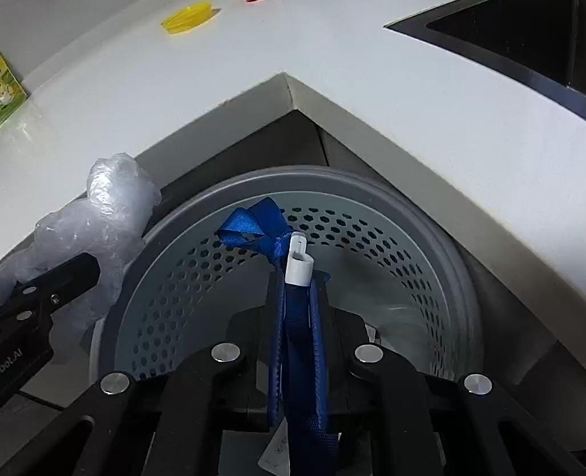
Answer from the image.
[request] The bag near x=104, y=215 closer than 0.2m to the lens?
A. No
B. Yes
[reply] B. Yes
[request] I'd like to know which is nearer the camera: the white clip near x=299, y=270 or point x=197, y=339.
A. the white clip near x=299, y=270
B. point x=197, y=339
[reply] A. the white clip near x=299, y=270
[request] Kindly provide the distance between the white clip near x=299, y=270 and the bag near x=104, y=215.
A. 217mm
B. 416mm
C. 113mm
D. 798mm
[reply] C. 113mm
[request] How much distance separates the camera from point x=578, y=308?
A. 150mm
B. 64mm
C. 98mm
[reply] C. 98mm
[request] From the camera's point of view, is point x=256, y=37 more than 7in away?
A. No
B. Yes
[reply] B. Yes
